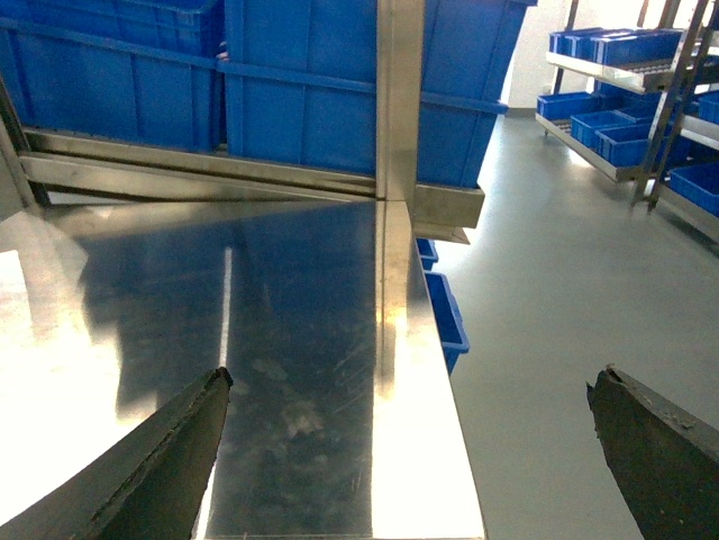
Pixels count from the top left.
camera depth of point <110, 470>:
7 cm
farthest of point <298, 95> and point <48, 349>:
point <298, 95>
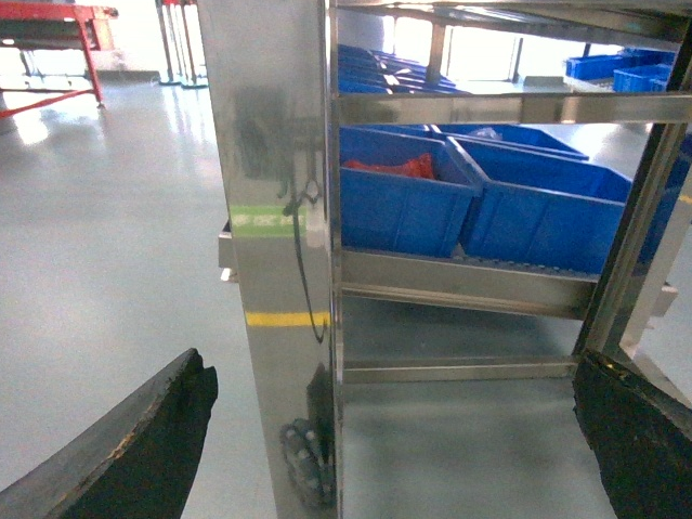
camera depth of point <452, 157>:
101 cm
farthest of point <199, 403> and point <624, 230>:
point <624, 230>
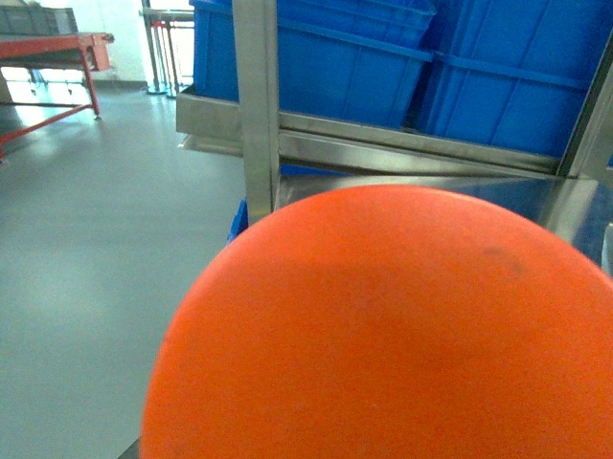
camera depth of point <586, 97>:
69 cm
farthest of point <373, 395> and point <596, 79>:
point <596, 79>
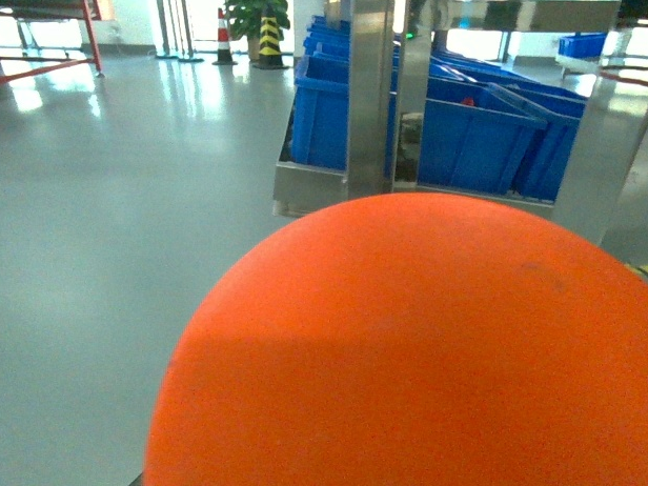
camera depth of point <474, 99>:
107 cm
farthest of point <384, 21> and point <391, 391>:
point <384, 21>
